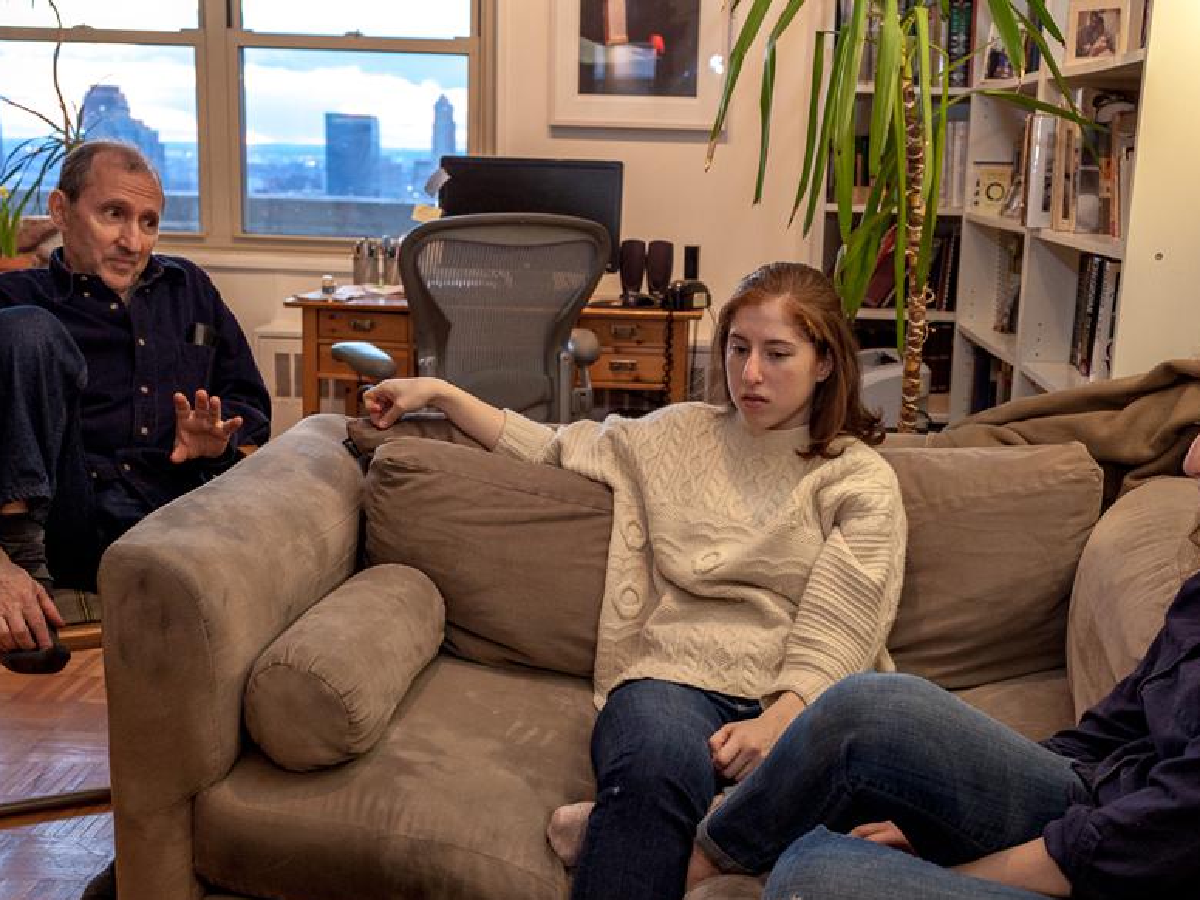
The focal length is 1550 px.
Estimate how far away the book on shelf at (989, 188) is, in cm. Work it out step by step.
Opposite edges: (992, 162), (992, 215)
Actual size ≈ 14.7 cm
Apparent size = 215 - 162 = 53 px
Depth = focal length * actual size / apparent size = 1550 * 14.7 / 53 = 429.9 cm
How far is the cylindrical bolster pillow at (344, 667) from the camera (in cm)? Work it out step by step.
Opposite edges: (263, 754), (434, 583)
Actual size ≈ 28.3 cm
Apparent size = sqrt((434 - 263)^2 + (754 - 583)^2) = 242 px
Depth = focal length * actual size / apparent size = 1550 * 28.3 / 242 = 181.3 cm
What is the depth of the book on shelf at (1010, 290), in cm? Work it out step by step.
Opposite edges: (1011, 233), (1004, 333)
Actual size ≈ 27.4 cm
Apparent size = sqrt((1011 - 1004)^2 + (333 - 233)^2) = 100 px
Depth = focal length * actual size / apparent size = 1550 * 27.4 / 100 = 424.7 cm
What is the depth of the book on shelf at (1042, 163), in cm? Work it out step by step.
Opposite edges: (1041, 114), (1036, 227)
Actual size ≈ 26.0 cm
Apparent size = sqrt((1041 - 1036)^2 + (227 - 114)^2) = 113 px
Depth = focal length * actual size / apparent size = 1550 * 26.0 / 113 = 356.6 cm
